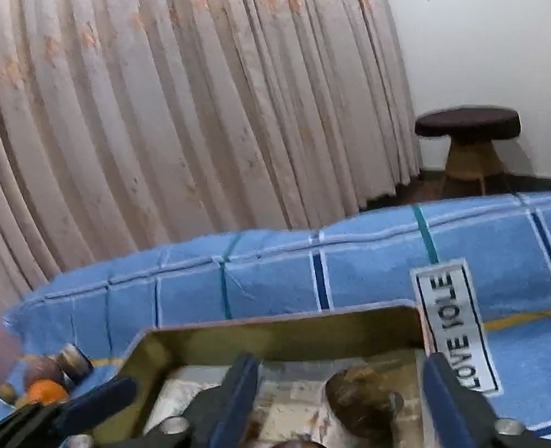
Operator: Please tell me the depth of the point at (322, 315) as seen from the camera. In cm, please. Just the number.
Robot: 18.8
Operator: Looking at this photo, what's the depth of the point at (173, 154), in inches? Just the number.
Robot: 46.6
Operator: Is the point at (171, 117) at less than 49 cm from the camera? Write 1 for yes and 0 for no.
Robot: 0
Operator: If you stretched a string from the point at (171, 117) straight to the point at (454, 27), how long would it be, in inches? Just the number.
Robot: 71.5
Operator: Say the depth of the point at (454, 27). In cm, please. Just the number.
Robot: 171.7
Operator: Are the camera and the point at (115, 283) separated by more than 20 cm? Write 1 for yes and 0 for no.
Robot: 1
